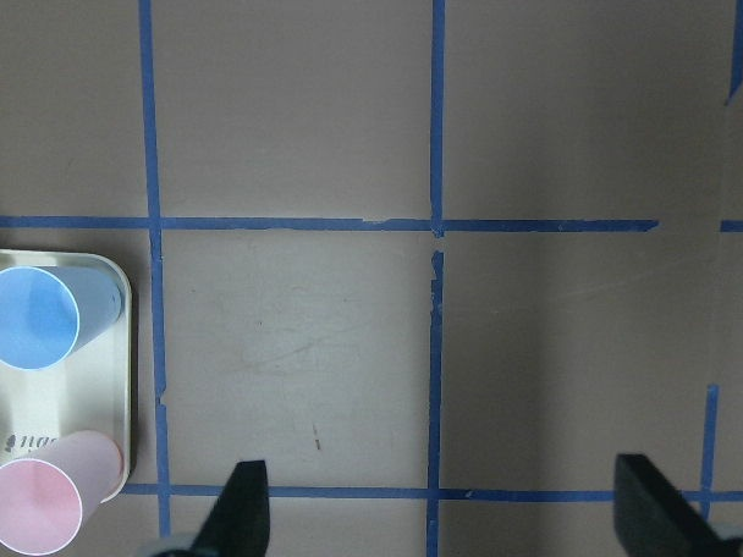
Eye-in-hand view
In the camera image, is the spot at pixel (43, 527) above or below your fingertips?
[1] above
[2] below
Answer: 2
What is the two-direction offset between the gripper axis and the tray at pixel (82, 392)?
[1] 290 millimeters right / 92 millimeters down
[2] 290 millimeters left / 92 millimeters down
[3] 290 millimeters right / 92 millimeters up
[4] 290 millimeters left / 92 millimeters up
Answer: 2
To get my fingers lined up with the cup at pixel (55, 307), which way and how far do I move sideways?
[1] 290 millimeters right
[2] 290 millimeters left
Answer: 2
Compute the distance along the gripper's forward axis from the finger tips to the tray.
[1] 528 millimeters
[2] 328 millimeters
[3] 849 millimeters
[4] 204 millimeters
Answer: 2
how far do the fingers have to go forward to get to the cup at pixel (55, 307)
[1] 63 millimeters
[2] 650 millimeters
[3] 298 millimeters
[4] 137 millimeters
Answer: 3
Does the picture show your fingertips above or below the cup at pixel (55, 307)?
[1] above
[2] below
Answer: 2
